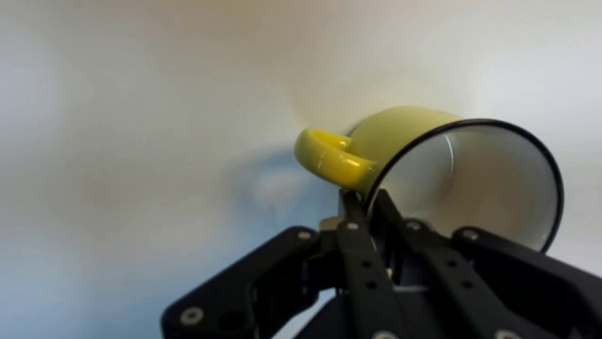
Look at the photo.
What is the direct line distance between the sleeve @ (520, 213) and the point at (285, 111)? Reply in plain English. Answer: I can't answer that: there isn't a sleeve in the photo.
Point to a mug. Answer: (400, 125)
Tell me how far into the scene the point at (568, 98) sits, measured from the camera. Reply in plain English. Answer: Roughly 23.3 centimeters from the viewpoint.
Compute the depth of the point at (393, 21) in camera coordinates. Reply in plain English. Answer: That's 20.6 centimeters.
